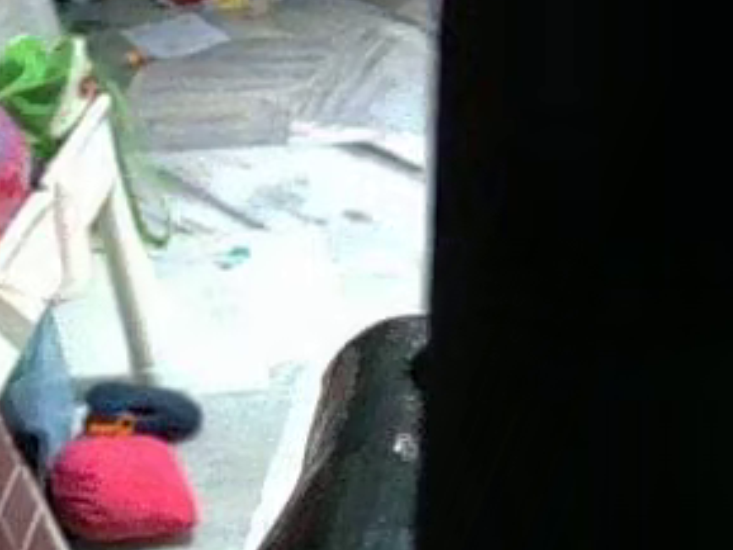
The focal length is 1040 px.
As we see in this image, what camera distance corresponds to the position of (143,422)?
120.2 centimetres

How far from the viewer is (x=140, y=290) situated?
1.210 metres

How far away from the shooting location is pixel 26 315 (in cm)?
91.7

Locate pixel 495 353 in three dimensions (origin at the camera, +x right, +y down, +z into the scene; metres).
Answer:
(0.007, 0.004, 0.053)

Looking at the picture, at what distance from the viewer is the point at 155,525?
107.4cm

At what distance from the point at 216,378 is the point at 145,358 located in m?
0.104

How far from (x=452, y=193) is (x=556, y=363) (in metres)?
0.010

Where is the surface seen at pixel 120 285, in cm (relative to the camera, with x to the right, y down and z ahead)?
(-28.3, 1.3, 119.6)

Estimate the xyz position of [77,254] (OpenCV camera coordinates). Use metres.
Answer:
(-0.282, -0.019, 1.020)

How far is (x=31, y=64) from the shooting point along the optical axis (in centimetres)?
112.9

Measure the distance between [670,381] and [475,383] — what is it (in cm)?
1.0

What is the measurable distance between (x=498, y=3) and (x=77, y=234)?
1020 mm

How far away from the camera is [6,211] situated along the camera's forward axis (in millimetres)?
913

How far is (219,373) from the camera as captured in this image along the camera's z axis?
131.6cm

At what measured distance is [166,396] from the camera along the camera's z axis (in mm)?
1219

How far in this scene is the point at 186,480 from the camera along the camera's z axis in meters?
1.124
